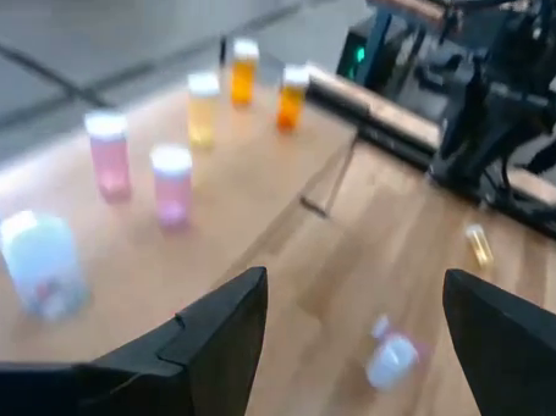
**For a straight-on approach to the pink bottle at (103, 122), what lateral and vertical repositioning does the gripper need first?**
16.9 centimeters left, then 2.5 centimeters up

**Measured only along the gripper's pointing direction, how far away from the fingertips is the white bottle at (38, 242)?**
~9.1 centimeters

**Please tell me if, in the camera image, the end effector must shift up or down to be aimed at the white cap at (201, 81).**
up

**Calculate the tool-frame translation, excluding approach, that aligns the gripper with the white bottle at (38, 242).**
16.2 centimeters left, then 2.6 centimeters down

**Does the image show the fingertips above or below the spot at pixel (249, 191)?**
below

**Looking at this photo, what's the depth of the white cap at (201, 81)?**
~34.5 centimeters

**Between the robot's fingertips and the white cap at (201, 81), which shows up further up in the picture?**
the white cap at (201, 81)

